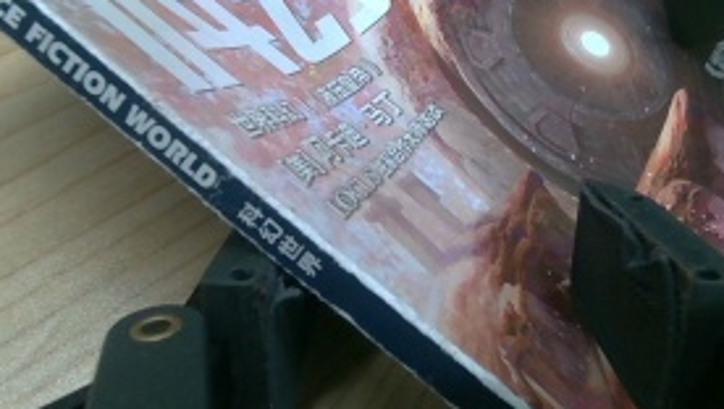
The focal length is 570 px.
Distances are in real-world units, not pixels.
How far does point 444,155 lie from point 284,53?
0.109 feet

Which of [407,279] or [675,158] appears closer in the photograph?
[407,279]

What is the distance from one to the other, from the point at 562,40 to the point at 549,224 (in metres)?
0.06

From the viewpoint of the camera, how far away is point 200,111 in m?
0.08

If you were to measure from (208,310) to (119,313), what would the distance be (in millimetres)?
42

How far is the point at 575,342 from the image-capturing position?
0.09 m

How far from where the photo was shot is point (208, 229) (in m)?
0.12

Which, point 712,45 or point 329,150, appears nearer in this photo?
point 329,150

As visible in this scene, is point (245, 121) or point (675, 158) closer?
point (245, 121)

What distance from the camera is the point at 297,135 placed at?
0.289 ft

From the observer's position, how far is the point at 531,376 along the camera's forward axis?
3.37 inches

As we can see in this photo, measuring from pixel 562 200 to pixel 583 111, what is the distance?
0.03m

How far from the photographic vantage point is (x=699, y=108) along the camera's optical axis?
5.98 inches

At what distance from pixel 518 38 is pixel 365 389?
0.290 ft

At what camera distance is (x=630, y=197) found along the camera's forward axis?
0.09m

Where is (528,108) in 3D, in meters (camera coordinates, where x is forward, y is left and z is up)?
(0.122, -0.036, 0.021)

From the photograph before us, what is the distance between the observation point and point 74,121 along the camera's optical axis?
0.388ft

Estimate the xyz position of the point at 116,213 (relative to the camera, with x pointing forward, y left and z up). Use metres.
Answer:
(0.112, 0.047, -0.002)

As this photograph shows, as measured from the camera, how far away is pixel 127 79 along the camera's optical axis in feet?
0.23

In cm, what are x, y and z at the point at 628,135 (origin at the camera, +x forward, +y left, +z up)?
(13.0, -6.2, 1.6)

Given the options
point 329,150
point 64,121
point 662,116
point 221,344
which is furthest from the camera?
point 662,116

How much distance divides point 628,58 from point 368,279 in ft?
0.38

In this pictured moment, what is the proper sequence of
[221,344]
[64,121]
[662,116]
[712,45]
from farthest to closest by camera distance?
[712,45]
[662,116]
[64,121]
[221,344]
